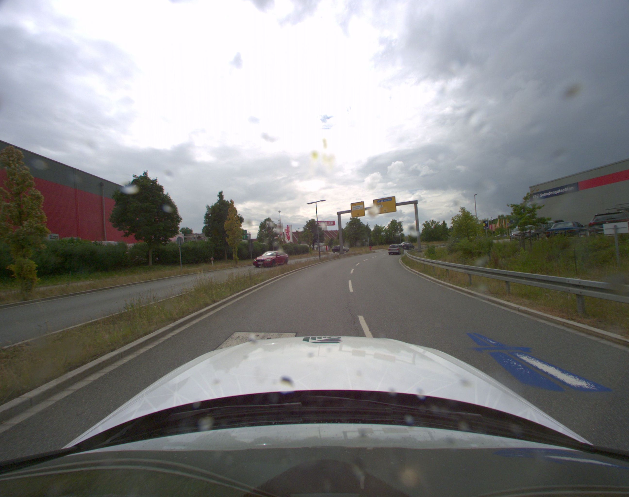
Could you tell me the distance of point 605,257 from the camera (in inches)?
500

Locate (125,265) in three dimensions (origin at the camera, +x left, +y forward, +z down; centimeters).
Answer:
(1860, 2263, 177)

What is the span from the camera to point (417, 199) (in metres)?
30.5

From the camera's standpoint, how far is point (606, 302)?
4.98m

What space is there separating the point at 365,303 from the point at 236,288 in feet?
16.8

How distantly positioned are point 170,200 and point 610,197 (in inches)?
1823

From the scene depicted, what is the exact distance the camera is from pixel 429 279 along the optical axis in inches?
435

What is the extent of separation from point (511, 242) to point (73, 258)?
34.0 m

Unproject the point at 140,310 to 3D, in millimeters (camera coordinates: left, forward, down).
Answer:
(4378, 5768, 1537)

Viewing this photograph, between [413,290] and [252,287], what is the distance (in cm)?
596

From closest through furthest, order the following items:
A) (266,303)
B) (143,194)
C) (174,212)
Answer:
(266,303), (143,194), (174,212)

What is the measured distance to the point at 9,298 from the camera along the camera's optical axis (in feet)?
26.4

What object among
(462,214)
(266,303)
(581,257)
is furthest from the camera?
(462,214)

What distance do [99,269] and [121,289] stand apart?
1200cm

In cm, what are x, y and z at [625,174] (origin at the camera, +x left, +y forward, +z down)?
(-3114, 2391, -725)

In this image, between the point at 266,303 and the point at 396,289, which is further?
the point at 396,289

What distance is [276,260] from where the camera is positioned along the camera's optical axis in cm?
2236

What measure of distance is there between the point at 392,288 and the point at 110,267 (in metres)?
23.0

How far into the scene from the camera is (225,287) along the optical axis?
925 cm

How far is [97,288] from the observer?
10306 millimetres

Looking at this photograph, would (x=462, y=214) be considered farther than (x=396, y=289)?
Yes

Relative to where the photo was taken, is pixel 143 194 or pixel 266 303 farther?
pixel 143 194

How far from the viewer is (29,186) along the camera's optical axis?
21922mm
